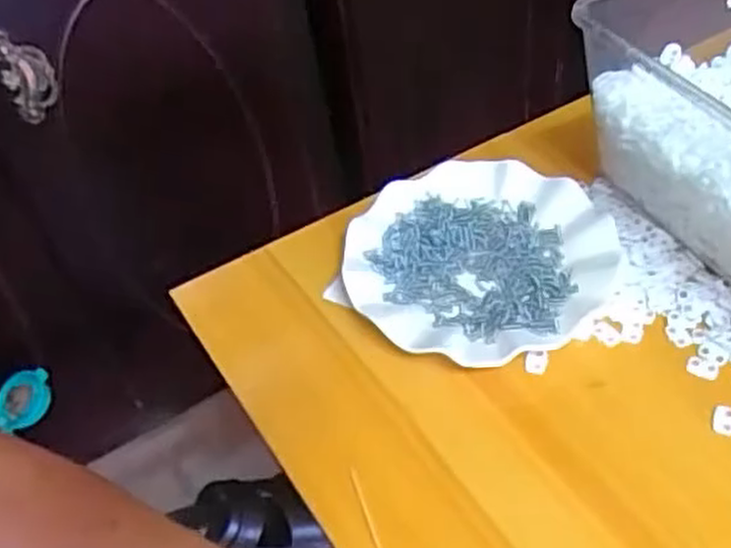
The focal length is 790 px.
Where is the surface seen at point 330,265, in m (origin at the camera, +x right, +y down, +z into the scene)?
(-0.022, -0.007, 0.575)

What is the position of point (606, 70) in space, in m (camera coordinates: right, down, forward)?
(0.170, -0.143, 0.537)

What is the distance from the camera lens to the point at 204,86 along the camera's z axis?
843mm

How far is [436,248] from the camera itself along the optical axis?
0.554 m

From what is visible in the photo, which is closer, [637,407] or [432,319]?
[637,407]

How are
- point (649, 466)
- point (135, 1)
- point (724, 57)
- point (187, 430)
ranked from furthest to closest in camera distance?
point (187, 430) > point (135, 1) > point (724, 57) > point (649, 466)

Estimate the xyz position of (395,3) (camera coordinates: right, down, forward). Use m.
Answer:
(0.041, -0.332, 0.972)

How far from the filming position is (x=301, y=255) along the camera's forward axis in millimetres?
586

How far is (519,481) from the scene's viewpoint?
1.438 ft

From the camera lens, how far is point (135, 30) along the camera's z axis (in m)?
0.775

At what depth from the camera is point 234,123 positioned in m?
0.883

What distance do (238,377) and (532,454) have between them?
0.632 ft

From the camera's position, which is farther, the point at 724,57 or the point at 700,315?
the point at 724,57

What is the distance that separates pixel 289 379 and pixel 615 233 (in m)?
0.237

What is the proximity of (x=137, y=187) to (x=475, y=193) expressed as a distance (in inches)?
17.63

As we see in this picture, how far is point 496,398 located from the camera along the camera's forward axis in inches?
18.96

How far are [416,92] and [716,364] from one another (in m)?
0.741

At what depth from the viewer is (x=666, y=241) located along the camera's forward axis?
21.06 inches

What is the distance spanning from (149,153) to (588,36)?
522 mm

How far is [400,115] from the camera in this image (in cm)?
116.0

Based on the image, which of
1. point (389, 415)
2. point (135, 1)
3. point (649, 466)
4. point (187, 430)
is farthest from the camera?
point (187, 430)

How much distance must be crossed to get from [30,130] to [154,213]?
0.577ft

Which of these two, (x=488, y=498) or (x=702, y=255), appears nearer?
(x=488, y=498)
